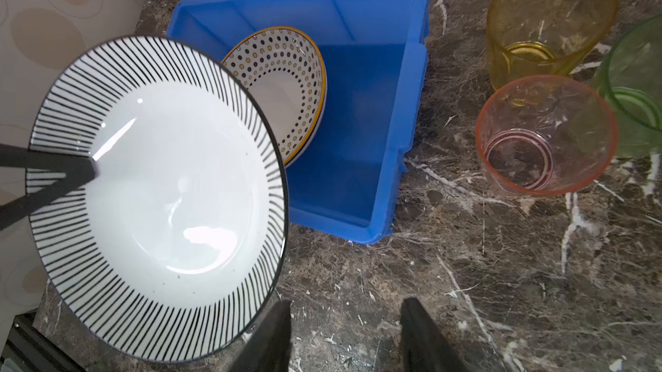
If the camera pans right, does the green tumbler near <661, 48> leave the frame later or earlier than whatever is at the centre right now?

later

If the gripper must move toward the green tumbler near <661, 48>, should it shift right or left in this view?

right

